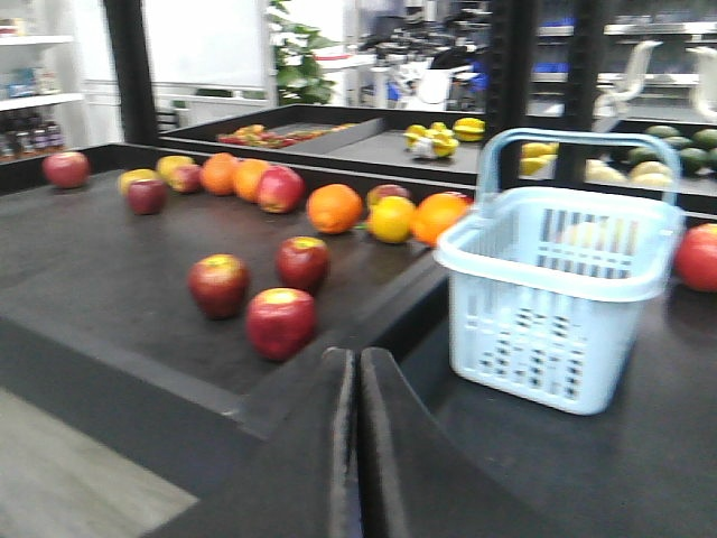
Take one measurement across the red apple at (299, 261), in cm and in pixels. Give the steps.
Actual size ≈ 7.4 cm
Endpoints: (276, 254), (327, 269)
Size in the image = √((327 - 276)² + (269 - 254)²) = 53 px
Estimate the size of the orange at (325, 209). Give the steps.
Actual size ≈ 10.3 cm
Endpoints: (306, 209), (362, 209)
Size in the image = 362 - 306 = 56 px
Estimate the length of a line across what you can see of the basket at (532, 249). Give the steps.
Actual size ≈ 20.2 cm
Endpoints: (456, 224), (661, 291)
Size in the image = √((661 - 456)² + (291 - 224)²) = 216 px
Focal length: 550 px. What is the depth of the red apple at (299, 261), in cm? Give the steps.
Depth = focal length × actual size / size in the image = 550 × 7.4 / 53 = 76.8 cm
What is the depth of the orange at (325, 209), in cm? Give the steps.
Depth = focal length × actual size / size in the image = 550 × 10.3 / 56 = 101.2 cm
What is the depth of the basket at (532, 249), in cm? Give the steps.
Depth = focal length × actual size / size in the image = 550 × 20.2 / 216 = 51.4 cm
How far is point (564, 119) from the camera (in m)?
0.933
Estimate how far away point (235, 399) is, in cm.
45.9
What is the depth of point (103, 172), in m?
1.548
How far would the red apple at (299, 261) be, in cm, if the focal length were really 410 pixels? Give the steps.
Depth = focal length × actual size / size in the image = 410 × 7.4 / 53 = 57.2 cm
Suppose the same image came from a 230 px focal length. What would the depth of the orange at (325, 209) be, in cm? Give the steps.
Depth = focal length × actual size / size in the image = 230 × 10.3 / 56 = 42.3 cm
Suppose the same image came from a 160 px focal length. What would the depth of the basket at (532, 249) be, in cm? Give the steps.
Depth = focal length × actual size / size in the image = 160 × 20.2 / 216 = 15.0 cm
